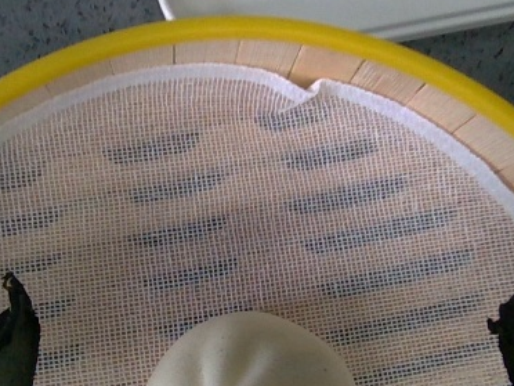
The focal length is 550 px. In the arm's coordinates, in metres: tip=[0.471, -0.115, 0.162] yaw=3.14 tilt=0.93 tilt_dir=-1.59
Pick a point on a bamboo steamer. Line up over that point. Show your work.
Bamboo steamer: at (326, 36)
Where the gripper would land: (247, 343)
Error right in the picture ≈ 0.020 m
Error up in the picture ≈ 0.076 m
Picture right, in the arm's axes = (cos(yaw), sin(yaw)) = (cos(3.14), sin(3.14)) = (-1.000, 0.002)
Picture up, in the arm's axes = (-sin(yaw), cos(yaw)) = (-0.002, -1.000)
Move = error right * picture right + error up * picture up = 0.020 * (-1.000, 0.002) + 0.076 * (-0.002, -1.000) = (-0.020, -0.076) m
Target = tip + move = (0.471, -0.115) + (-0.020, -0.076) = (0.451, -0.191) m
Length of the move = sqrt((-0.020)^2 + (-0.076)^2) = 0.079 m
Lined up to begin with (within 0.02 m)? 0.079 >= 0.02, so no
